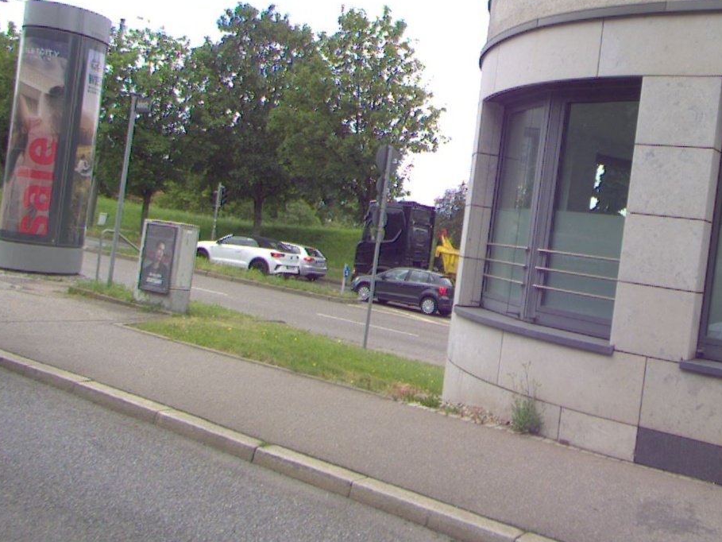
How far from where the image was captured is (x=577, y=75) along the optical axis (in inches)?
237

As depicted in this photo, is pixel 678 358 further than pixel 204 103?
No

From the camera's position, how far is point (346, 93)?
32.8 meters

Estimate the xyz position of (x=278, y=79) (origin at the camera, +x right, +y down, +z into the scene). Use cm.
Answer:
(-413, -959, 4213)

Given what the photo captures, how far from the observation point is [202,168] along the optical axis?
44237 mm

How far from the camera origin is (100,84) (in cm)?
1616

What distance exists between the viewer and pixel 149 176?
1609 inches

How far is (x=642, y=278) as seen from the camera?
18.1 ft

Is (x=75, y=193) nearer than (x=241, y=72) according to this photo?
Yes

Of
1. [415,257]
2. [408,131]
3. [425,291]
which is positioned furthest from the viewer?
[408,131]

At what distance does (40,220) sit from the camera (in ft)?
51.3

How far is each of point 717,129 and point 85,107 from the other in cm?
1320

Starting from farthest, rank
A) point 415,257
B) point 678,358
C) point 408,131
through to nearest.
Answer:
point 408,131 > point 415,257 > point 678,358

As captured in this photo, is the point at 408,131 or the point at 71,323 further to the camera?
the point at 408,131

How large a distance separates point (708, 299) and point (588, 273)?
1.05m

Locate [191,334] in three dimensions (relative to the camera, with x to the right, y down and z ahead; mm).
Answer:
(-1900, 700, 9592)

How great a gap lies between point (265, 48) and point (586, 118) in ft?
120

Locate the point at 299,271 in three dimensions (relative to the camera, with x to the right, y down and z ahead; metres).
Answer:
(-2.25, -0.01, 30.90)

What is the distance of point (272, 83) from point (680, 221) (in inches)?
1511

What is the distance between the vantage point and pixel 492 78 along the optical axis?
24.0 ft

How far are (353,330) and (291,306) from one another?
326 cm

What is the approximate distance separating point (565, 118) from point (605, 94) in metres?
0.43

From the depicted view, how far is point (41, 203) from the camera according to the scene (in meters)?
15.6
